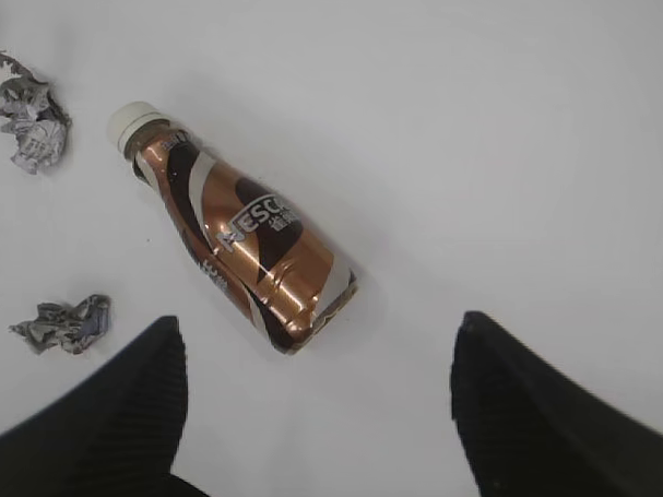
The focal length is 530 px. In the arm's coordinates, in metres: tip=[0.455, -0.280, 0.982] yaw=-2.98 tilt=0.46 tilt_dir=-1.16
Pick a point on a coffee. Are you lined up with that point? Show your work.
Coffee: pixel (243, 239)
Where the gripper would land: (347, 274)
Error right in the picture ≈ -0.052 m
Error up in the picture ≈ 0.019 m
Picture right, in the arm's axes = (cos(yaw), sin(yaw)) = (cos(-2.98), sin(-2.98)) = (-0.987, -0.161)
Picture up, in the arm's axes = (-sin(yaw), cos(yaw)) = (0.161, -0.987)
Move = error right × picture right + error up × picture up = -0.052 × (-0.987, -0.161) + 0.019 × (0.161, -0.987) = (0.054, -0.010) m
Goal = tip + move = (0.455, -0.280) + (0.054, -0.010) = (0.509, -0.290) m
Length of the move = √(0.054² + (-0.010)²) = 0.055 m
Lined up (within 0.02 m)? 0.055 ≥ 0.02, so no
